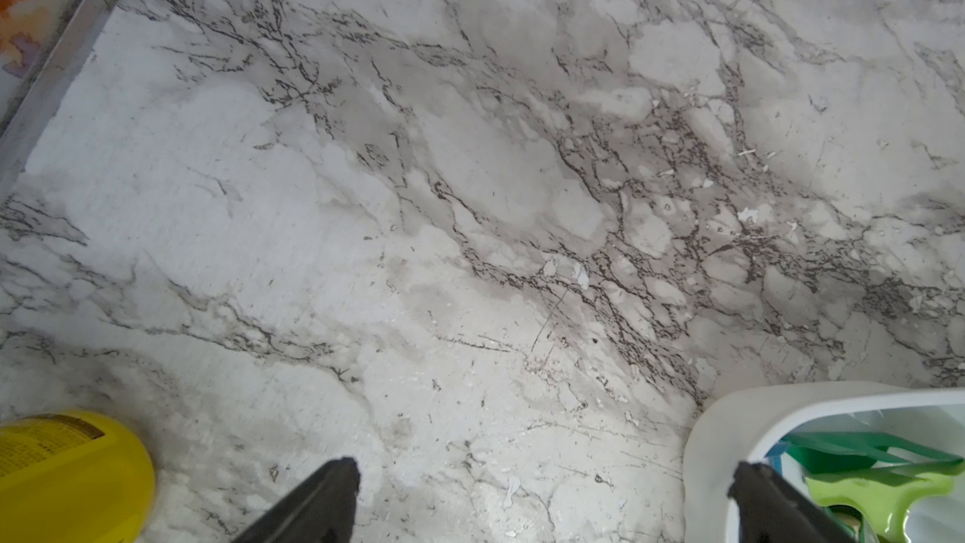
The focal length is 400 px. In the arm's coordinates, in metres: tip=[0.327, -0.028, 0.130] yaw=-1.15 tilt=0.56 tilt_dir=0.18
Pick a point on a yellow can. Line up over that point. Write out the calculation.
Yellow can: pixel (74, 484)
Where the gripper would land: (510, 372)
Offset right in the image ≈ -0.171 m
Offset up in the image ≈ -0.027 m
Image right, in the arm's axes = (cos(yaw), sin(yaw)) = (cos(-1.15), sin(-1.15)) = (0.408, -0.913)
Image up, in the arm's axes = (-sin(yaw), cos(yaw)) = (0.913, 0.408)
Move = offset right * image right + offset up * image up = -0.171 * (0.408, -0.913) + (-0.027) * (0.913, 0.408) = (-0.094, 0.145) m
New position = tip + move = (0.327, -0.028) + (-0.094, 0.145) = (0.233, 0.117) m
Length of the move = sqrt((-0.094)^2 + 0.145^2) = 0.173 m
Lined up before moving (within 0.02 m)? 0.173 >= 0.02, so no
